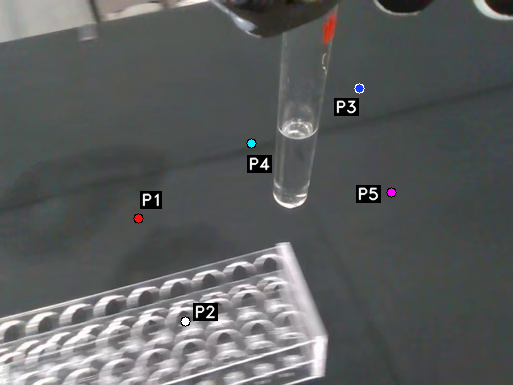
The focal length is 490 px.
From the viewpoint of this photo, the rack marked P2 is 0.411 m away.
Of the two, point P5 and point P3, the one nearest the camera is point P5.
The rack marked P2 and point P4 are 0.230 m apart.
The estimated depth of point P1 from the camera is 0.497 m.
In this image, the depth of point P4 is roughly 0.562 m.
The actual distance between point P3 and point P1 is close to 0.321 m.
